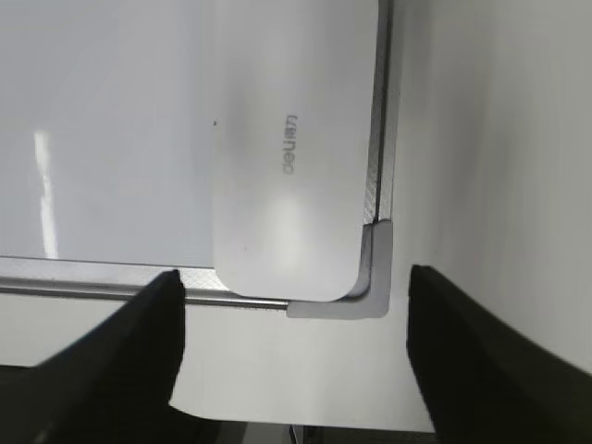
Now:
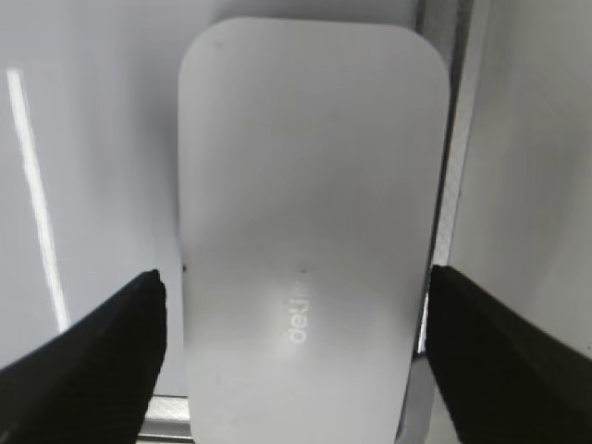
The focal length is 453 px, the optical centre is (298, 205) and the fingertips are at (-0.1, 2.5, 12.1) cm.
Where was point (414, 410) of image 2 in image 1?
[378, 266]
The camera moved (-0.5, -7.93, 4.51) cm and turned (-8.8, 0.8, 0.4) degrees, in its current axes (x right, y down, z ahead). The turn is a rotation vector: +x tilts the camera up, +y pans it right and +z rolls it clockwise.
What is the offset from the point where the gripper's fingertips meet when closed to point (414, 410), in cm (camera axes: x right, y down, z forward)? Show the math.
Same point in image 1: (378, 266)
Lens distortion: small
Corrected for the turn = (378, 266) rotated by (8.8, -0.8, -0.4) degrees = (371, 195)
Shift in y = 195 - 410 = -215 px
Pixels from centre = 195 - 205 = -10 px
Depth = (focal length * move down - pixels from centre * move ahead) / shift = (453 * (-7.93) - (-10) * 4.51) / (-215) = (-3592.29 - (-45.1)) / (-215) = -3547.19 / (-215) = 16.5 cm
Right of the camera = (x - centre x) * depth / focal length = (414 - 298) * 16.5 / 453 = 4.2 cm
Down from the camera = (y - centre y) * depth / focal length = (410 - 205) * 16.5 / 453 = 7.5 cm
Offset = (right, down, depth) - fingertips = (4.2, 7.5, 16.5) - (-0.1, 2.5, 12.1) = (4.3, 5.0, 4.4) cm
If I closed now, would that point be between the fingertips? no
